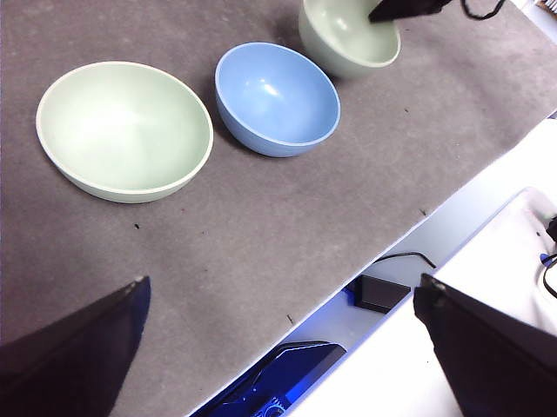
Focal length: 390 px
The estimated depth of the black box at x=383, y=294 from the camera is 132 cm.
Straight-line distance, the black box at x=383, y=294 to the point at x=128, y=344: 130 cm.
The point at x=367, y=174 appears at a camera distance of 48 cm.
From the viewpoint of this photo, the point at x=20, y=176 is 34 cm away.
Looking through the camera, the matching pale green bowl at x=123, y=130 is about 38 cm away.
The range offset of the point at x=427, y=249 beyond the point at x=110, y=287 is 117 cm.
